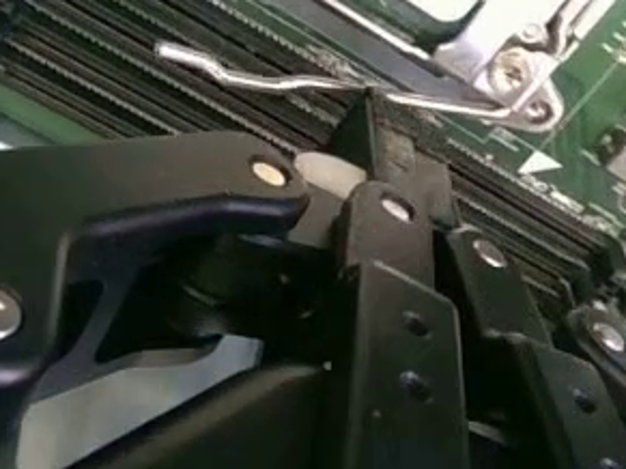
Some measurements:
Prompt: How far does point <401, 310> lie from the point of view of this shot?
[A] 49 millimetres [B] 97 millimetres
Response: B

Prompt: Determine the distance from point <534, 112> to point <424, 252>.
[A] 71 millimetres [B] 150 millimetres [C] 103 millimetres [D] 48 millimetres
Response: A

Prompt: How far off is point <424, 252> from whoever took this picture?
[A] 175 millimetres [B] 118 millimetres
Response: B

Prompt: Is point <304, 237> nearer than 280 millimetres to the camera or not?
[A] No [B] Yes
Response: B

Prompt: How far from point <190, 323> is point <525, 18>?
[A] 88 millimetres [B] 209 millimetres [C] 135 millimetres [D] 57 millimetres
Response: A

